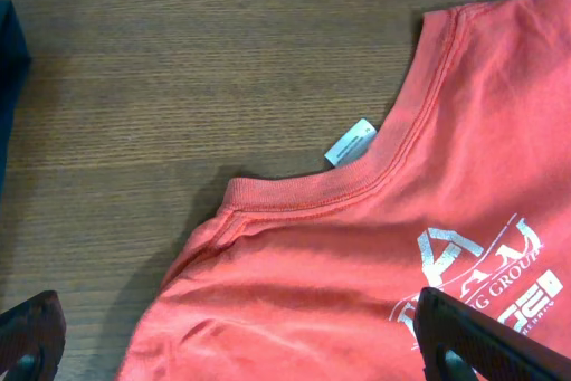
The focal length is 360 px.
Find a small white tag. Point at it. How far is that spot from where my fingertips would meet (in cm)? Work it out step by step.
Where the fingertips would meet: at (238, 308), depth: about 9.5 cm
Small white tag: at (349, 148), depth: about 21.6 cm
Forward = object depth - fingertip depth = 21.6 - 9.5 = 12.1 cm
Right of the fingertips: about 6.5 cm
Down from the fingertips: about -5.3 cm
Distance = sqrt(forward^2 + right^2 + down^2) = sqrt(12.1^2 + 6.5^2 + (-5.3)^2) = 14.7 cm
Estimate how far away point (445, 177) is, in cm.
21.8
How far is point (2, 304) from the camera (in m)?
0.198
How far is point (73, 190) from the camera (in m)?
0.204
